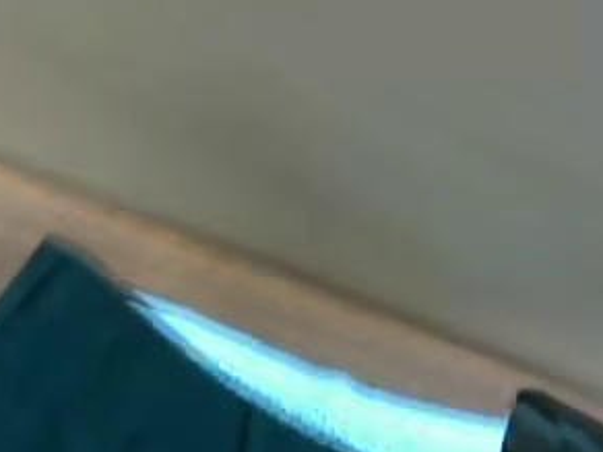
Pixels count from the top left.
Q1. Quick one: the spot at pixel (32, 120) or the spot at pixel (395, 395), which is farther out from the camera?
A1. the spot at pixel (395, 395)

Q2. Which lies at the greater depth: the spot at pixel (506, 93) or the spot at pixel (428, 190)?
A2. the spot at pixel (428, 190)

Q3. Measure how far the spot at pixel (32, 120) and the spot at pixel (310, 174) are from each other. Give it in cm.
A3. approximately 14.3 centimetres

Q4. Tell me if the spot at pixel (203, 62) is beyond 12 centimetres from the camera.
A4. yes

